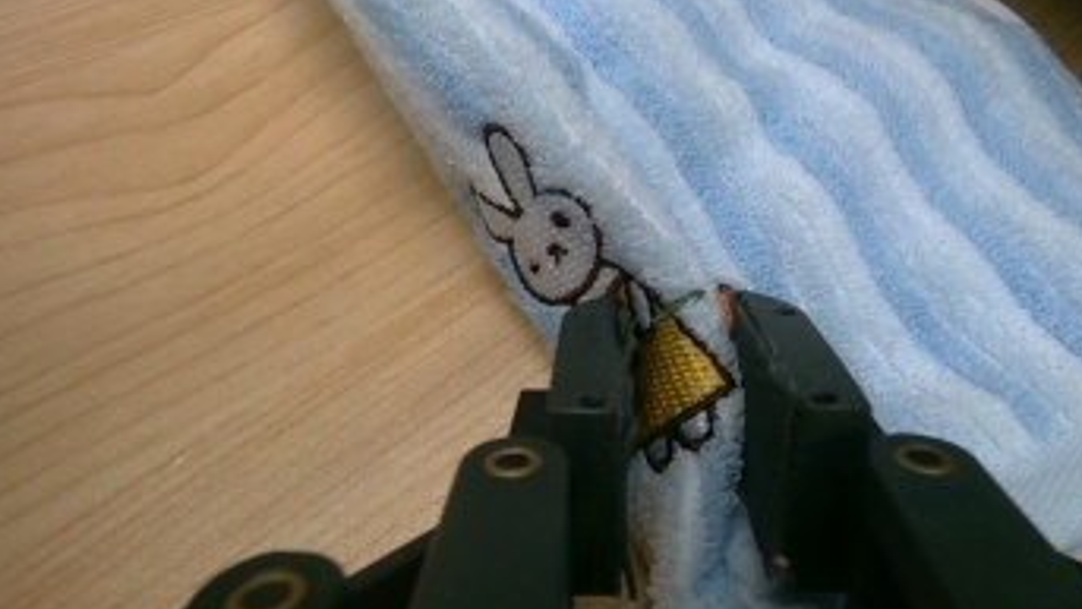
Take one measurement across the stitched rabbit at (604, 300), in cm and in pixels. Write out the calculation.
Actual size: about 5.3 cm
Edge pixels: (487, 138), (705, 440)
Size in pixels = sqrt((705 - 487)^2 + (440 - 138)^2) = 372 px
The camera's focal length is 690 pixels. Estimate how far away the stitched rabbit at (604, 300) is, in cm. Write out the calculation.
Depth = focal length * actual size / size in pixels = 690 * 5.3 / 372 = 9.8 cm
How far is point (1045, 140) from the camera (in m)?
0.139
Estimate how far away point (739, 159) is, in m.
0.120
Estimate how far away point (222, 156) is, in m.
0.130
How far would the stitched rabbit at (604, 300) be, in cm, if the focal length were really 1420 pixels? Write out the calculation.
Depth = focal length * actual size / size in pixels = 1420 * 5.3 / 372 = 20.2 cm
